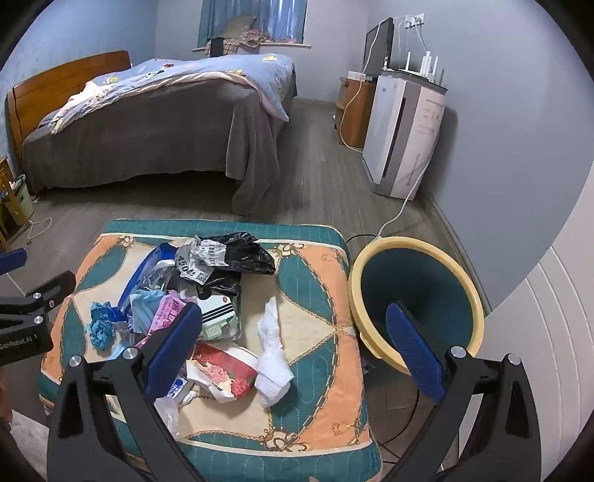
Input: Using depth, how far is the surface at [253, 134] from the surface at [318, 73]?
Output: 263.0 cm
Input: the depth at the surface at [166, 120]?
Output: 65.2 cm
Input: Report the depth value at the surface at [160, 110].
Output: 62.9 cm
Input: The surface at [318, 73] nearer to the lens than the surface at [104, 258]?
Output: nope
Input: distance from camera to the surface at [248, 290]?
Output: 33.1 cm
